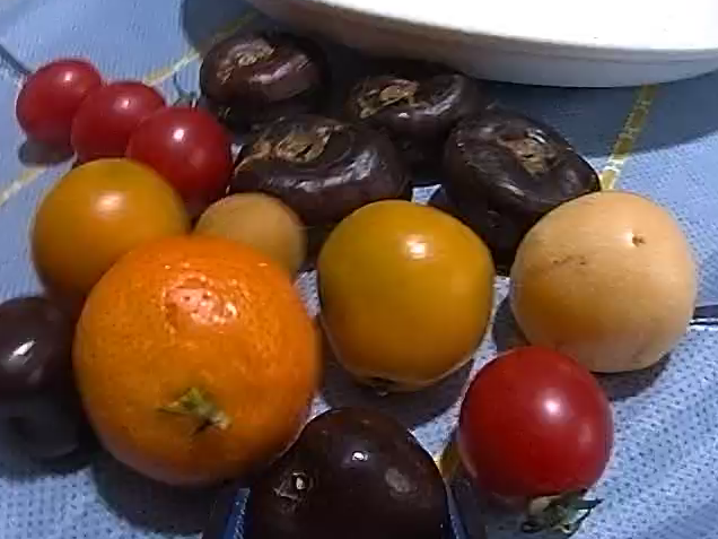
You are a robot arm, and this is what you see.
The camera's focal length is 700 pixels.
Prompt: Is the dark fruit seen at x=321, y=165 wider than a width of 3 cm?
Response: yes

Prompt: Moving the dark fruit seen at x=321, y=165 toward the orange seen at x=195, y=338: is that a move to the left or to the right in this view?
Response: left

Prompt: If the orange seen at x=195, y=338 were slid to the dark fruit seen at x=321, y=165, which way would it move in the image, down or up?
Response: up

Prompt: If the robot picked up the orange seen at x=195, y=338 and carried it to the dark fruit seen at x=321, y=165, would that object end up farther from the camera or closer to it than where it started?
Response: farther

Prompt: Can you tell me if the orange seen at x=195, y=338 is narrow enough for a gripper that opens to 10 cm?
Response: yes

